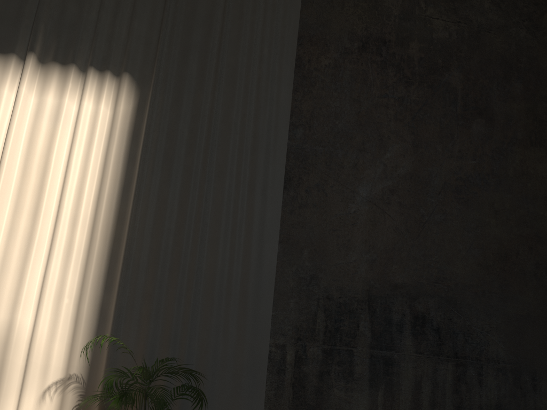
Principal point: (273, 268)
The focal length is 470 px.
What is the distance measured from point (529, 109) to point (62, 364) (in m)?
6.55

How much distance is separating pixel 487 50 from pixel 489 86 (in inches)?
21.9

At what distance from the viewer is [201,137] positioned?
5.34 meters

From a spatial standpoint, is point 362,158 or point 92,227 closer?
point 92,227

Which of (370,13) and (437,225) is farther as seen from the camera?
(370,13)

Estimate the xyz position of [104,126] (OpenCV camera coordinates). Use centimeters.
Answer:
(-188, -159, 524)

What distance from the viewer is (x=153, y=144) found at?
5.25 m

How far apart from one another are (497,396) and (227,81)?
15.9 ft

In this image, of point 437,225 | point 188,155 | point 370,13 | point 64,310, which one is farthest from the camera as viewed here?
point 370,13

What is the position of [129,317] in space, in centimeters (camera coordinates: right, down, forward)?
(-148, 50, 481)

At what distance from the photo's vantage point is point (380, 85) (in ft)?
19.8

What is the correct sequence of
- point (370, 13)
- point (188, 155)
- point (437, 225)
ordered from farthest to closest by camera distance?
point (370, 13)
point (437, 225)
point (188, 155)

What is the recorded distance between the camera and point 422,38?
6300 mm

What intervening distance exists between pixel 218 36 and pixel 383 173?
2.60 m

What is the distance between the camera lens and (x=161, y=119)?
17.4 ft

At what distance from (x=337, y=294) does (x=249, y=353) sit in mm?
1232

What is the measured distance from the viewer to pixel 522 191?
602 cm

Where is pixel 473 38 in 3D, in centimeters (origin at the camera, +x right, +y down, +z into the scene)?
(273, -316, 643)

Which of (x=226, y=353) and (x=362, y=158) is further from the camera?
(x=362, y=158)

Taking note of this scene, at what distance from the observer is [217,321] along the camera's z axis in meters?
4.92

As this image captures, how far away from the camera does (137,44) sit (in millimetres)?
5475

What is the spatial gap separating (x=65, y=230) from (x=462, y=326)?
454 centimetres

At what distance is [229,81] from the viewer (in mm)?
5571
